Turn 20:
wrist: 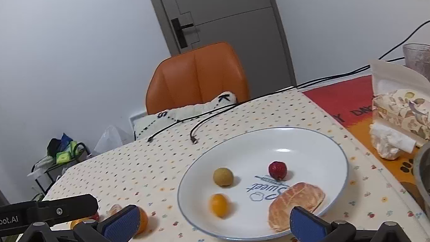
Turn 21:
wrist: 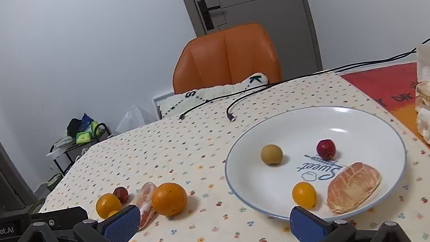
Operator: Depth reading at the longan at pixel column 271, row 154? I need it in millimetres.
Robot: The longan at pixel column 271, row 154 sits about 279 mm away.
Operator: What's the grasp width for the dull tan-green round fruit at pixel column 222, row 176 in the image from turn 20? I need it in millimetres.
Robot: Close to 28 mm.
